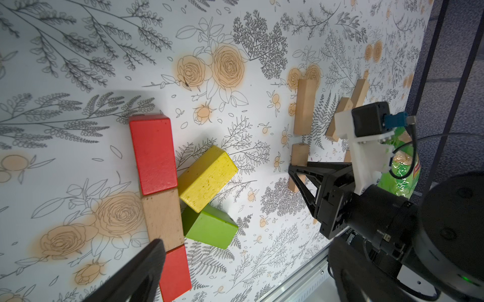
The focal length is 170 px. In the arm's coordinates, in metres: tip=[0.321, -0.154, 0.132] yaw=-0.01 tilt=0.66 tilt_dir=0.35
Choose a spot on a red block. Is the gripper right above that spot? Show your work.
Red block: at (150, 127)
Going straight down, the gripper lands at: (192, 188)
Offset right in the image ≈ -0.029 m
Offset up in the image ≈ 0.057 m
Image right, in the arm's axes = (cos(yaw), sin(yaw)) = (cos(-0.01), sin(-0.01)) = (1.000, -0.010)
Image up, in the arm's axes = (-sin(yaw), cos(yaw)) = (0.010, 1.000)
Move = offset right × image right + offset up × image up = -0.029 × (1.000, -0.010) + 0.057 × (0.010, 1.000) = (-0.028, 0.057) m
Goal = tip + move = (0.321, -0.154) + (-0.028, 0.057) = (0.293, -0.097) m
Distance to move = √((-0.028)² + 0.057²) = 0.064 m
Lined up (within 0.02 m)? 0.064 ≥ 0.02, so no
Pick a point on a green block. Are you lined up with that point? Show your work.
Green block: at (209, 227)
Going straight down, the gripper lands at: (192, 188)
Offset right in the image ≈ 0.014 m
Offset up in the image ≈ -0.048 m
Image right, in the arm's axes = (cos(yaw), sin(yaw)) = (cos(-0.01), sin(-0.01)) = (1.000, -0.010)
Image up, in the arm's axes = (-sin(yaw), cos(yaw)) = (0.010, 1.000)
Move = offset right × image right + offset up × image up = 0.014 × (1.000, -0.010) + (-0.048) × (0.010, 1.000) = (0.014, -0.048) m
Goal = tip + move = (0.321, -0.154) + (0.014, -0.048) = (0.335, -0.202) m
Distance to move = √(0.014² + (-0.048)²) = 0.050 m
Lined up (within 0.02 m)? 0.050 ≥ 0.02, so no
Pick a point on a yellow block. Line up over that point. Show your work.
Yellow block: at (212, 170)
Going straight down, the gripper lands at: (192, 188)
Offset right in the image ≈ 0.021 m
Offset up in the image ≈ 0.012 m
Image right, in the arm's axes = (cos(yaw), sin(yaw)) = (cos(-0.01), sin(-0.01)) = (1.000, -0.010)
Image up, in the arm's axes = (-sin(yaw), cos(yaw)) = (0.010, 1.000)
Move = offset right × image right + offset up × image up = 0.021 × (1.000, -0.010) + 0.012 × (0.010, 1.000) = (0.021, 0.012) m
Goal = tip + move = (0.321, -0.154) + (0.021, 0.012) = (0.342, -0.142) m
Distance to move = √(0.021² + 0.012²) = 0.024 m
Lined up before the move (within 0.02 m)? 0.024 ≥ 0.02, so no
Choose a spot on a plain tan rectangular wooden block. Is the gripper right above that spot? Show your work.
Plain tan rectangular wooden block: at (306, 85)
Going straight down, the gripper lands at: (192, 188)
Offset right in the image ≈ 0.172 m
Offset up in the image ≈ 0.095 m
Image right, in the arm's axes = (cos(yaw), sin(yaw)) = (cos(-0.01), sin(-0.01)) = (1.000, -0.010)
Image up, in the arm's axes = (-sin(yaw), cos(yaw)) = (0.010, 1.000)
Move = offset right × image right + offset up × image up = 0.172 × (1.000, -0.010) + 0.095 × (0.010, 1.000) = (0.173, 0.093) m
Goal = tip + move = (0.321, -0.154) + (0.173, 0.093) = (0.494, -0.061) m
Distance to move = √(0.173² + 0.093²) = 0.196 m
Lined up (within 0.02 m)? 0.196 ≥ 0.02, so no
